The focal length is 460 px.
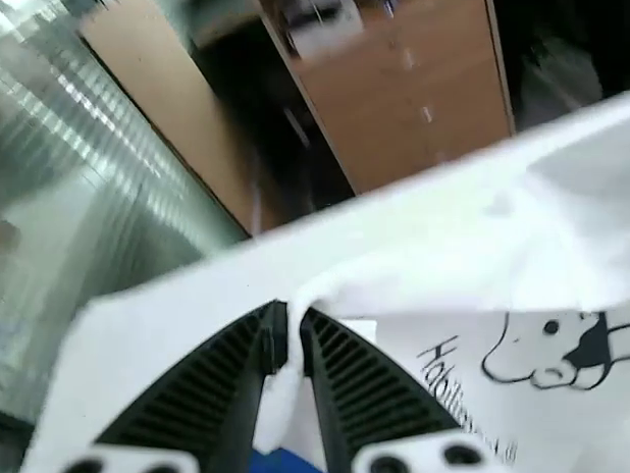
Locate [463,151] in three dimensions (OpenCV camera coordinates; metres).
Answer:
(0.459, -0.264, 1.431)

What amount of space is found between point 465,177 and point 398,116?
0.857 metres

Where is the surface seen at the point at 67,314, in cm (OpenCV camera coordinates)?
(-40.9, 12.9, 76.4)

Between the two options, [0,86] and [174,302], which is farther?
[0,86]

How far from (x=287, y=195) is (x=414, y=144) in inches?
23.22

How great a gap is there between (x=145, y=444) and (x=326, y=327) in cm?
4.8

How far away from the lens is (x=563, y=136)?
1.662 ft

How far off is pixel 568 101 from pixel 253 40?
3.826 ft

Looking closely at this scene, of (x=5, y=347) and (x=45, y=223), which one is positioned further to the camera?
(x=45, y=223)

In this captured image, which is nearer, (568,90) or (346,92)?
(346,92)

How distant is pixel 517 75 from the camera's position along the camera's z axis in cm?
176.0

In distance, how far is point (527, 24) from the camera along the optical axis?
6.118 ft

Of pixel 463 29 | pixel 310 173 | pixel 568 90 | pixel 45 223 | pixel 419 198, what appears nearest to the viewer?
pixel 419 198

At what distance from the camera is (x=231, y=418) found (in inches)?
3.40

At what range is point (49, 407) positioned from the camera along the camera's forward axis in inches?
23.32

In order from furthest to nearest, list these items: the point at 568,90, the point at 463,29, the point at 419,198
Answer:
the point at 568,90
the point at 463,29
the point at 419,198

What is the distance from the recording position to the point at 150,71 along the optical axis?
1.269 meters

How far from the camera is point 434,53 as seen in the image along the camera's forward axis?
48.96 inches

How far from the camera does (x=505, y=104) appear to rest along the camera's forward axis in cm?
134.9

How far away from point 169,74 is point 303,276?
104.7cm

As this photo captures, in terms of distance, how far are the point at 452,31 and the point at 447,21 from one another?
29mm

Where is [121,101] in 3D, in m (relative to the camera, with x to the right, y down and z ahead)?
(-0.472, -0.330, 1.130)

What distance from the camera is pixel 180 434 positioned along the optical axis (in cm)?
8.1
